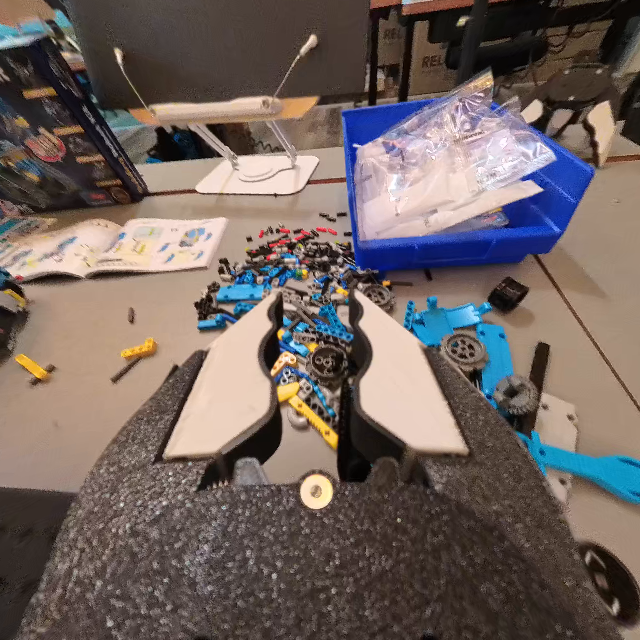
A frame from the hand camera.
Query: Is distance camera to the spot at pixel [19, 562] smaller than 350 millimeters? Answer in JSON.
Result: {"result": true}
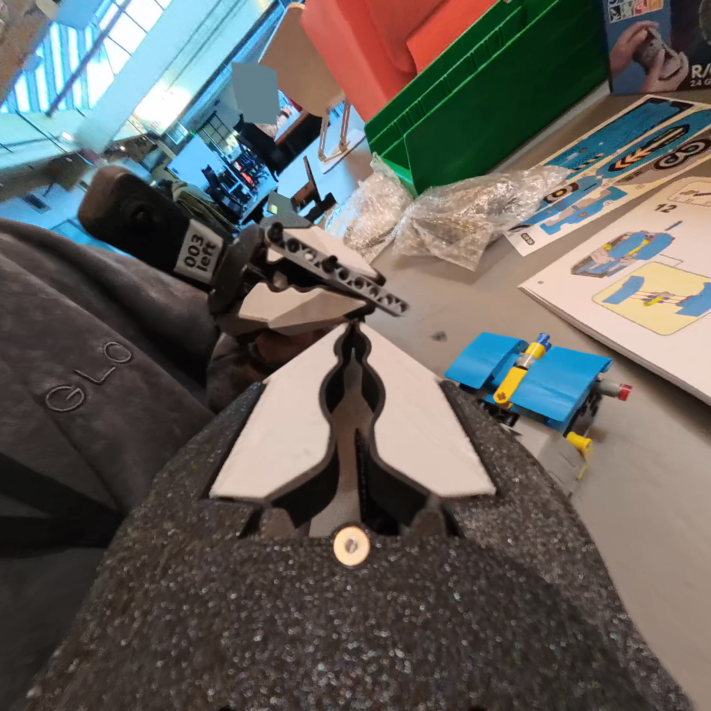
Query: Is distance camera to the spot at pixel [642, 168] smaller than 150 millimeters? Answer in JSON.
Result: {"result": false}
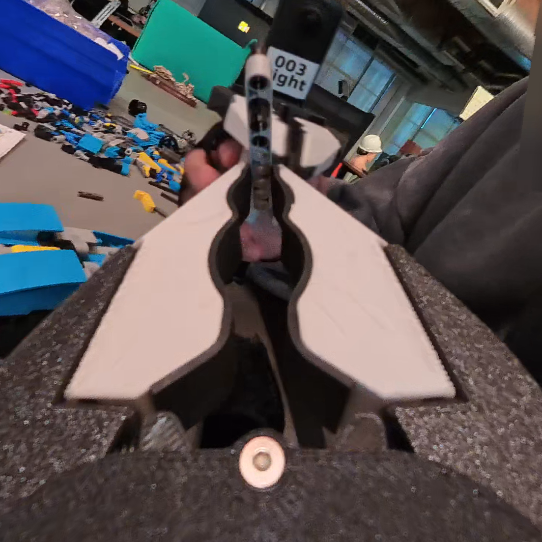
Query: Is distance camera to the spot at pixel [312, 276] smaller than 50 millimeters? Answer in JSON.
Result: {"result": false}
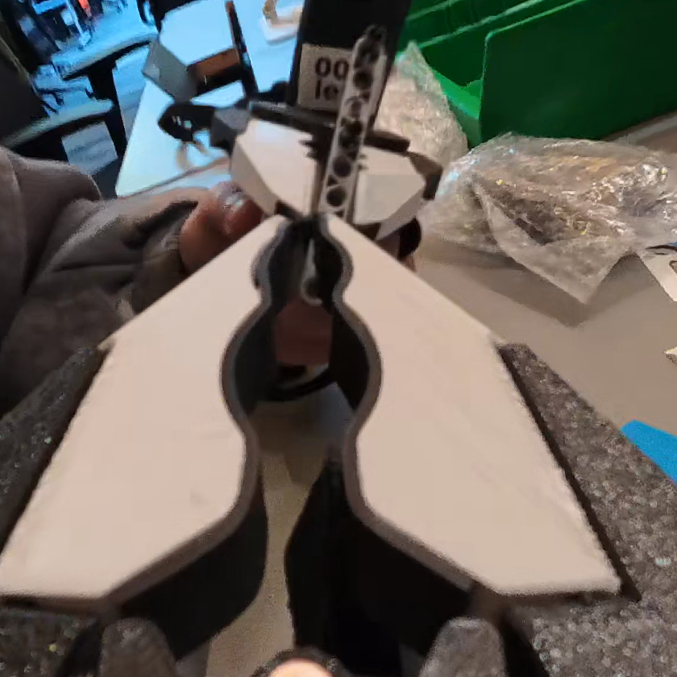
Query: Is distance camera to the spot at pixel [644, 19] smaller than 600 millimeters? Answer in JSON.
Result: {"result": true}
